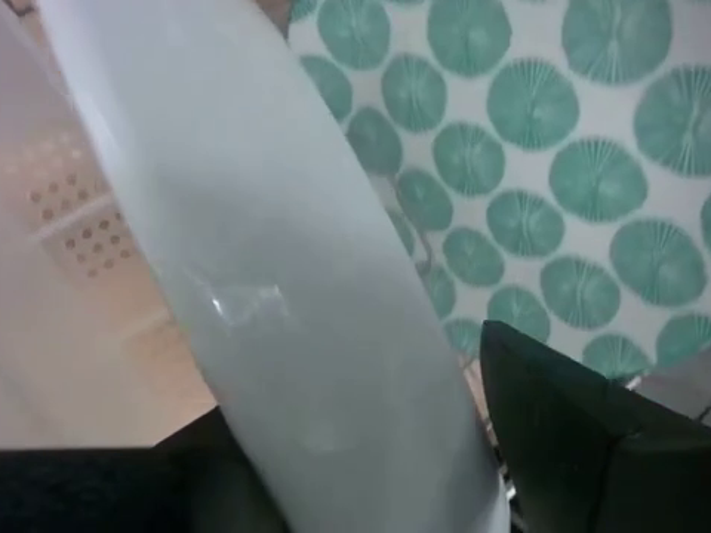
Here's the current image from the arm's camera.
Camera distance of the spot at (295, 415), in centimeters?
6.6 cm

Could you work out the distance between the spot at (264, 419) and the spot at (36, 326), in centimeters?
22.4 cm

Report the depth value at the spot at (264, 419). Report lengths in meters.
0.063 m

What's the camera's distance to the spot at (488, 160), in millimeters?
185 mm

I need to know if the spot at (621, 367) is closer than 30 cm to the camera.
yes

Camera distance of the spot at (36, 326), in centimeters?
23.7 cm

